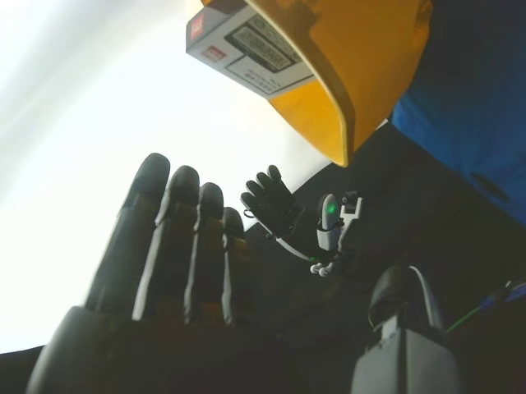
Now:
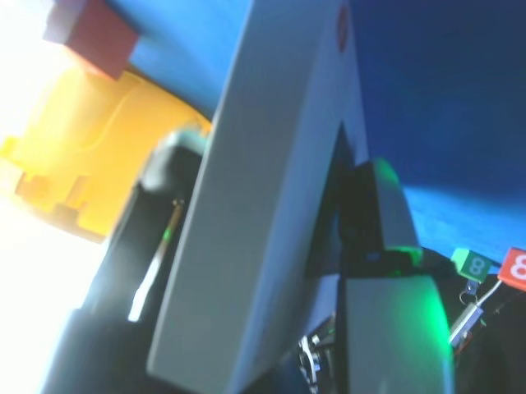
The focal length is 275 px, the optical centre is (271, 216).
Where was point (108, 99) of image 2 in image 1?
out of view
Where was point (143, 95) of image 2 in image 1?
out of view
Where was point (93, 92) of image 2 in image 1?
out of view
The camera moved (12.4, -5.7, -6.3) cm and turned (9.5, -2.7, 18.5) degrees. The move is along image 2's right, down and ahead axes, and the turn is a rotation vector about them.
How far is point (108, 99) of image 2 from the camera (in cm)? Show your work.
Match in image 1: out of view, so can't triangulate
Estimated depth ≈ 15.3 cm
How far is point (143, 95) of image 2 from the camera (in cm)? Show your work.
Match in image 1: out of view, so can't triangulate
Estimated depth ≈ 16.1 cm
